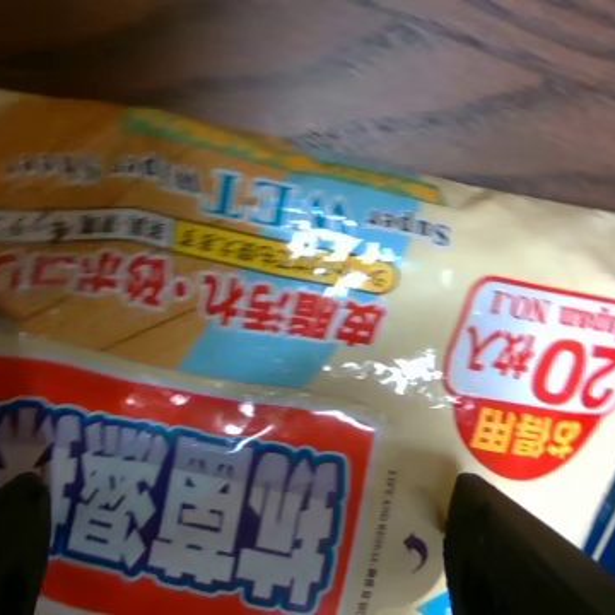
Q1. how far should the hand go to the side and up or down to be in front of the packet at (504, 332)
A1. Right by 0.047 meters, up by 0.026 meters.

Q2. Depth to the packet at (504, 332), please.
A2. 0.097 meters.

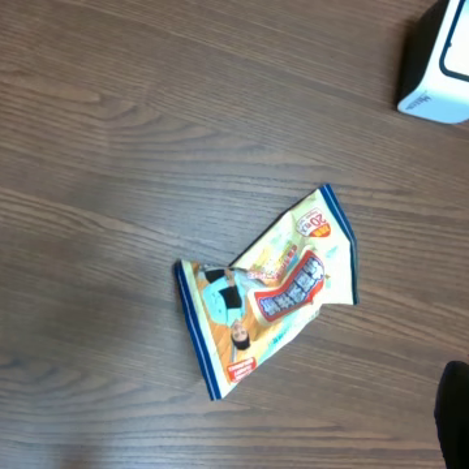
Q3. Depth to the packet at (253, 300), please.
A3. 0.416 meters.

